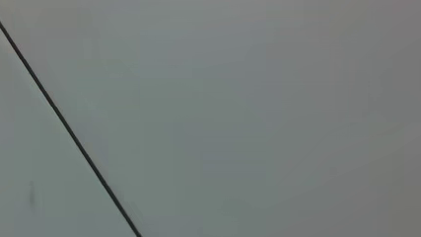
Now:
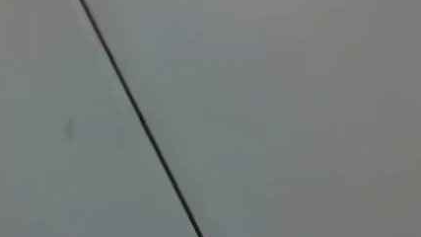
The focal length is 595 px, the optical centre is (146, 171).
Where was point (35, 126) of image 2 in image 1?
[0, 207]
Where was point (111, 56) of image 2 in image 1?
[65, 131]
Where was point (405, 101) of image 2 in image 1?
[338, 140]
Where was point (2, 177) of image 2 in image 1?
out of view
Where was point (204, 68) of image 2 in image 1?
[152, 132]
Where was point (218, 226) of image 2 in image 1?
out of view
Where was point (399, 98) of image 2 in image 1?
[333, 138]
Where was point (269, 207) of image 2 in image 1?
out of view
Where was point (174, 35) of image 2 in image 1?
[120, 104]
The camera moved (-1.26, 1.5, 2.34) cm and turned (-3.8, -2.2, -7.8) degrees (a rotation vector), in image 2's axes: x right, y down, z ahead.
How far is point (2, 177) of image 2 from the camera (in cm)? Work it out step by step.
In image 1: out of view, so can't triangulate
Depth by eye ~ 42.2 cm
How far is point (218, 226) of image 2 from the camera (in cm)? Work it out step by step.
In image 1: out of view, so can't triangulate
Depth by eye ~ 39.2 cm
